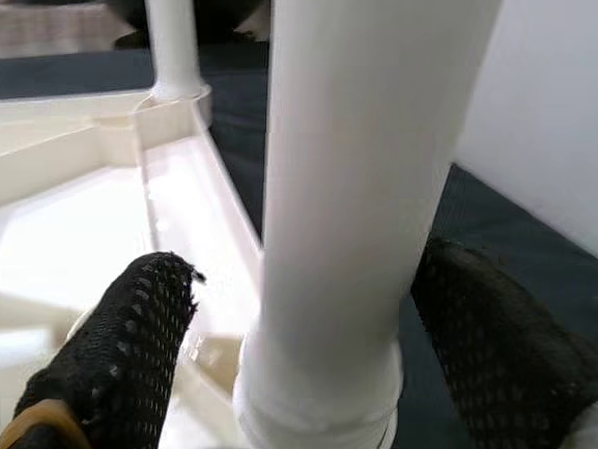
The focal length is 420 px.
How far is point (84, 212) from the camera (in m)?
0.269
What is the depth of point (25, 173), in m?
0.275
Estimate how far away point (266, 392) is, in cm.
9.4
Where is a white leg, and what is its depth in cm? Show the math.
Location: (173, 35)
Opposite edges: (151, 50), (195, 48)
Size in pixels = √((195 − 151)² + (50 − 48)²) = 44 px
Physical size ≈ 3.7 cm
Distance = focal length × physical size / size in pixels = 420 × 3.7 / 44 = 35.3 cm
